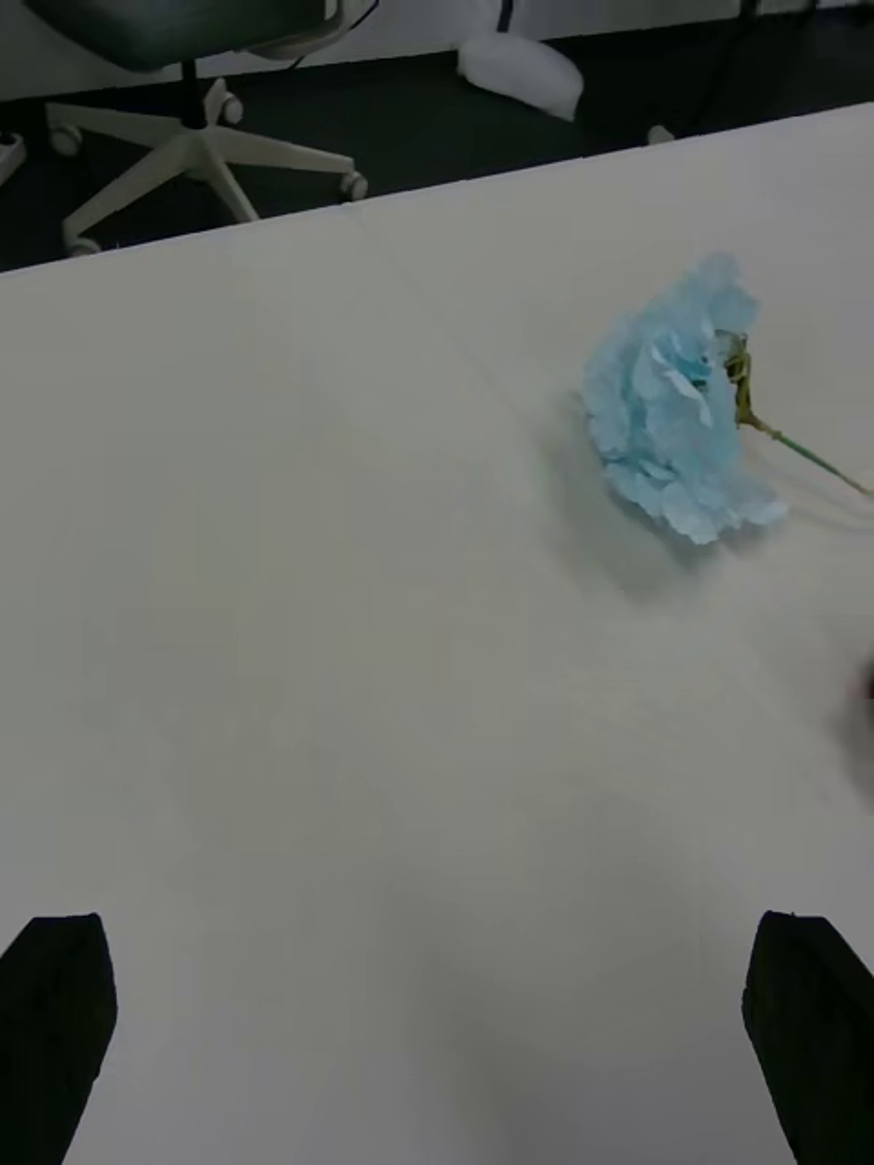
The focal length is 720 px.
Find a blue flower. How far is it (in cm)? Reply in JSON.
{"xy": [676, 421], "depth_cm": 35.9}
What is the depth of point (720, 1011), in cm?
28.7
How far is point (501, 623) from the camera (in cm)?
35.7
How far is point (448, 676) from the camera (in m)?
0.337
